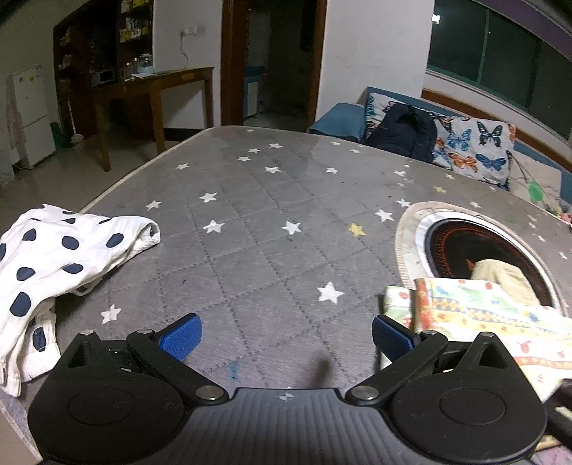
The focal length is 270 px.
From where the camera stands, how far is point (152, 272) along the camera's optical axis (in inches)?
9.36

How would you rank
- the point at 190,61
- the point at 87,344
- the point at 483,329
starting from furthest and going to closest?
the point at 190,61
the point at 483,329
the point at 87,344

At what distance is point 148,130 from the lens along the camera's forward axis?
2.32 meters

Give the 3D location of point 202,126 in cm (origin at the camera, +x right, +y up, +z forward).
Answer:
(-78.7, 118.3, 220.4)

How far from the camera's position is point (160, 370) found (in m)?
0.07

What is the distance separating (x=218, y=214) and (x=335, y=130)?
104.4 cm

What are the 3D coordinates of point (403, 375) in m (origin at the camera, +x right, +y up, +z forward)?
(0.034, -0.036, 0.066)

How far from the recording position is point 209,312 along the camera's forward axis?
211mm

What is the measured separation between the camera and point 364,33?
1364 millimetres

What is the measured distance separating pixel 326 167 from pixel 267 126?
104.40 inches

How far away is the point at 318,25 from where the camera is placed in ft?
4.61

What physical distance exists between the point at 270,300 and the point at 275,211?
13.7cm

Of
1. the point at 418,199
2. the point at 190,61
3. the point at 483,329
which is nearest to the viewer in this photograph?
the point at 483,329

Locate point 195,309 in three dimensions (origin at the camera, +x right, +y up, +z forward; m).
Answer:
(-0.076, -0.048, 0.211)

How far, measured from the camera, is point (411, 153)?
1190 mm

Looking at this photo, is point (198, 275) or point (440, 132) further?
point (440, 132)

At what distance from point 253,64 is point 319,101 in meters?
2.22

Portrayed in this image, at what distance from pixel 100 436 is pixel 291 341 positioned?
0.17 m

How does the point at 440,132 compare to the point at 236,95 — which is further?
the point at 236,95

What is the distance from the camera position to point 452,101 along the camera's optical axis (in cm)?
152.5

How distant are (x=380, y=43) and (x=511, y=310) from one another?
6.595 ft

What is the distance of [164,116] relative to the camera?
220.6 centimetres

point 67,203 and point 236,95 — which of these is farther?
point 236,95
